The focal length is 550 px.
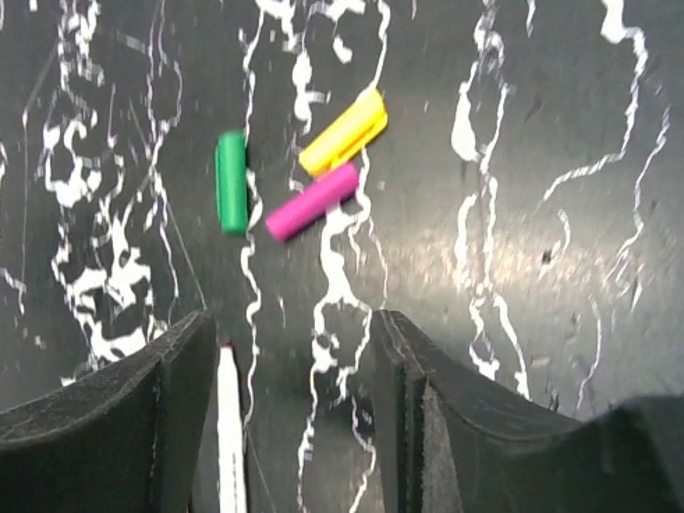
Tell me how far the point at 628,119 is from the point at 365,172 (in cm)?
10.3

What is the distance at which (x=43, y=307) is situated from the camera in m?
0.250

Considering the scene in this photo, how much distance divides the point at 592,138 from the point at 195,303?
0.574 feet

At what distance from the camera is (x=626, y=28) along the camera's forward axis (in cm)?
21.8

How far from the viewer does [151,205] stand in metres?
0.246

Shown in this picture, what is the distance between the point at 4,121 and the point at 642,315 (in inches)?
11.81

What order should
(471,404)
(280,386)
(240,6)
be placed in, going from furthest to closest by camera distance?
(240,6) → (280,386) → (471,404)

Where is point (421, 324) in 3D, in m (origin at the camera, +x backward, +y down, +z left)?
(-0.218, 0.027, -0.031)

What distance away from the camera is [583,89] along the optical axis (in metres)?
0.218

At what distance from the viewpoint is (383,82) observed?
233 millimetres

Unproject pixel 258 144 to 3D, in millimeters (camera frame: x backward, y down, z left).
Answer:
(-240, -49, 37)

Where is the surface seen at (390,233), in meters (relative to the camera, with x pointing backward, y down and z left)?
(-0.225, -0.009, -0.020)

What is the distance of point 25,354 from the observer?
0.248 m

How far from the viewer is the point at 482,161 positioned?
0.221m

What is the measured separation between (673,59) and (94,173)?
25.0 centimetres

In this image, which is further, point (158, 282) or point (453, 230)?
point (158, 282)

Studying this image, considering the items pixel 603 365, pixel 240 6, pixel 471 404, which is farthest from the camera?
pixel 240 6

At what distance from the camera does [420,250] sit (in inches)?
8.72

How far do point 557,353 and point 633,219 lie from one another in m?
0.058

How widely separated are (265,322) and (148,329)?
0.178 feet

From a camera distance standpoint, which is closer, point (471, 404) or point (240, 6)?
point (471, 404)

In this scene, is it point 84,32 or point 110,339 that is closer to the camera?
point 110,339

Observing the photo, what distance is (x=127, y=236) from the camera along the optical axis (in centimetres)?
24.6
